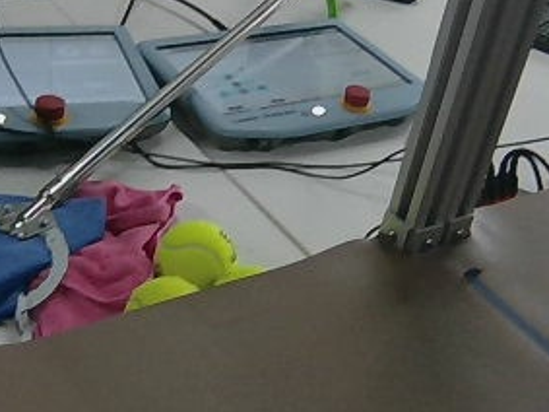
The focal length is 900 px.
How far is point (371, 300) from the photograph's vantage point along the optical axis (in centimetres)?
61.6

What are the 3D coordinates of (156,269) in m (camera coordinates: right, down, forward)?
(-0.102, 0.054, 0.776)

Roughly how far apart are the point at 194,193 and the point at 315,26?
454 millimetres

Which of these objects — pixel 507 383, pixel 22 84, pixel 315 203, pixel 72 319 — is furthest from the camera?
pixel 22 84

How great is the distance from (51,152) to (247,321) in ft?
1.370

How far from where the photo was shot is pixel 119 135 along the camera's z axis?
0.878 m

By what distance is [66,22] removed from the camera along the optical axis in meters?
1.175

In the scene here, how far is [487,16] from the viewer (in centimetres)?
55.6

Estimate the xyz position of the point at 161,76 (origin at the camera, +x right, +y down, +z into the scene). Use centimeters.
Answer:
(-13.3, -15.2, 105.7)

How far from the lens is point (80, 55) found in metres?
1.075

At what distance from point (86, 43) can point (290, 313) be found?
63.5cm

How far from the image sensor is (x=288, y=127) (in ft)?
3.235

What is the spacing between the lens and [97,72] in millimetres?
1038

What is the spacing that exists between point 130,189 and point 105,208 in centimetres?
4.4

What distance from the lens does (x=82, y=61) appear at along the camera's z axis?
106.5cm

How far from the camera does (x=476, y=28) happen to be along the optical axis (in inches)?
22.06

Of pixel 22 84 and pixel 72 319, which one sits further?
pixel 22 84

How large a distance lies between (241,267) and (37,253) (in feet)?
0.565

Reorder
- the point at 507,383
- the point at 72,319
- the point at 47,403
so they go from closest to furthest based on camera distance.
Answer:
the point at 47,403, the point at 507,383, the point at 72,319

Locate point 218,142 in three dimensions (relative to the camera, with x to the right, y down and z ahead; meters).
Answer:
(-0.061, -0.068, 0.974)

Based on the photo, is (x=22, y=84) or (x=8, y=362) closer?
(x=8, y=362)

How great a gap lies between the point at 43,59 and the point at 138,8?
0.256 meters
